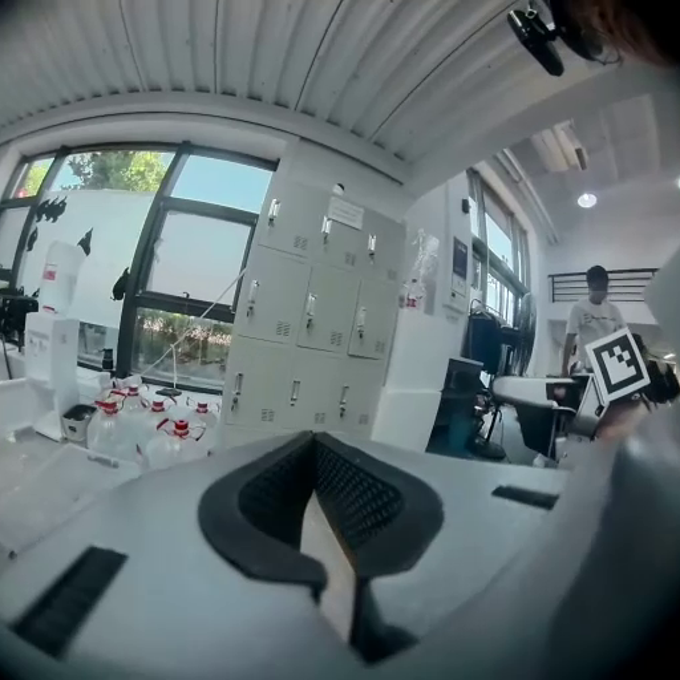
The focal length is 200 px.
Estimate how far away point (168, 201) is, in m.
1.288
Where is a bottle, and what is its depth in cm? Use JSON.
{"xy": [174, 445], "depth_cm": 75.0}
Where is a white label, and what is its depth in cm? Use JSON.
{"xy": [343, 211], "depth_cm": 103.7}
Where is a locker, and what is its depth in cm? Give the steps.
Position in the image: (331, 296)
Endpoints: (320, 348), (337, 269)
Size in the image = sqrt((337 - 320)**2 + (348 - 269)**2) = 81 px
Actual size ~ 43.5 cm
Distance from the camera = focal length * actual size / size in the image = 200 * 43.5 / 81 = 107.4 cm
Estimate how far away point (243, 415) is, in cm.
94.2
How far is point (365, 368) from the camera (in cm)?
114.1
